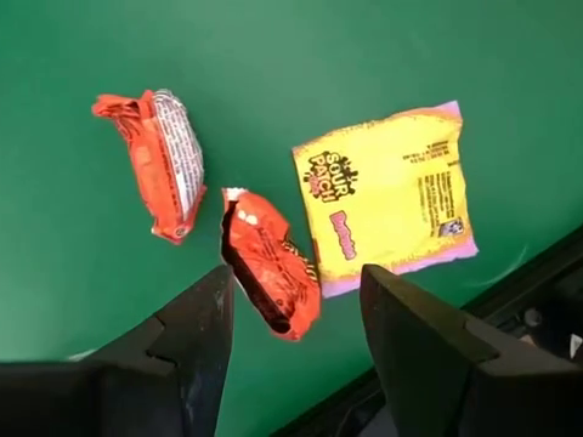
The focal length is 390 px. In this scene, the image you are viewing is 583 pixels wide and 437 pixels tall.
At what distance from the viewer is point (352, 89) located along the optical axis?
0.18m

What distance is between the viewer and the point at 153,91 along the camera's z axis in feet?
0.54

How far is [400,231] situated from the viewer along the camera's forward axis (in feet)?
0.63

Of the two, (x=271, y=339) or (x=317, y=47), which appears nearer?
(x=317, y=47)

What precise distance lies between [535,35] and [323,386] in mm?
199

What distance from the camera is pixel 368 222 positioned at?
0.19 m

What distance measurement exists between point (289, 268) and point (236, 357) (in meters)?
0.06

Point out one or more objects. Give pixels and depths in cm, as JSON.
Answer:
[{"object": "red candy", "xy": [269, 278], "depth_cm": 17.4}, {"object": "yellow packet", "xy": [386, 199], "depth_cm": 18.8}, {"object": "orange-red candy", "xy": [159, 145], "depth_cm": 15.6}]

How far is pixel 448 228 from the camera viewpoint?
19.6 cm

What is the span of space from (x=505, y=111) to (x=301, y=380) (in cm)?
16.7

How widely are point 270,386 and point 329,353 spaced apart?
35 millimetres

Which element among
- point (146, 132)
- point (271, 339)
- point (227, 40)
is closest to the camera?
point (146, 132)

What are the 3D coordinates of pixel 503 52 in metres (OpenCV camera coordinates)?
(0.098, -0.077, 0.190)

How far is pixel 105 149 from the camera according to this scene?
17.7cm

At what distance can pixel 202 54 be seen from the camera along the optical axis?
17.5 cm

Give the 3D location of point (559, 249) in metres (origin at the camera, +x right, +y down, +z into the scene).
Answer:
(0.134, 0.016, 0.207)

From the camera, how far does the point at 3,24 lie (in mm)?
163

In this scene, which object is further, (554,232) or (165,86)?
(554,232)
